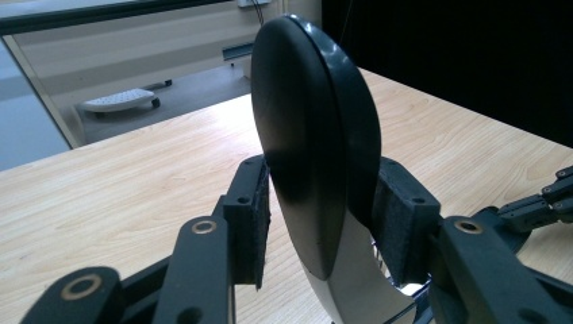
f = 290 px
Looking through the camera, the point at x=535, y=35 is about 0.86 m away.
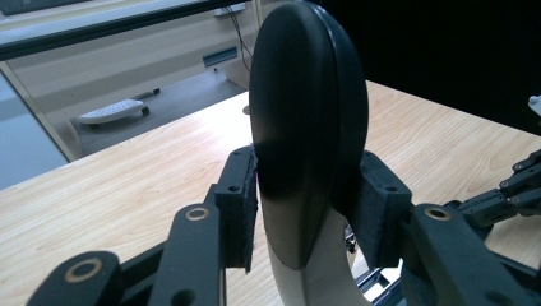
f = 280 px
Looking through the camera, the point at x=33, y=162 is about 1.21 m away.
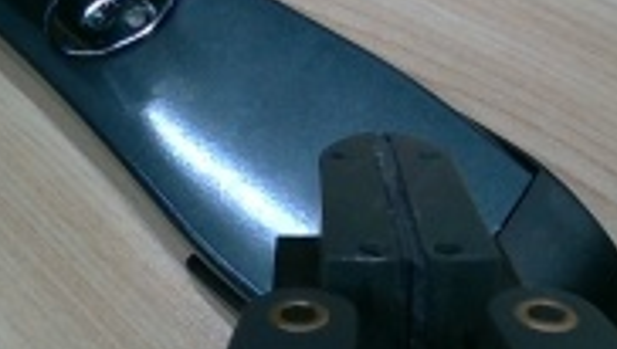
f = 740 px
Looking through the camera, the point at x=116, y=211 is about 0.14 m away.
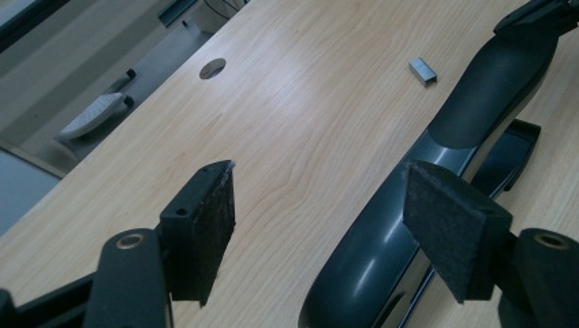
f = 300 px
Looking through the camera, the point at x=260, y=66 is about 0.43 m away.
